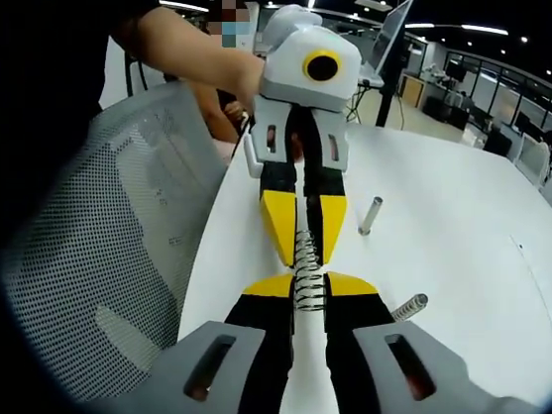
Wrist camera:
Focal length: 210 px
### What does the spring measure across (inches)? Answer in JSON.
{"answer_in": 0.7}

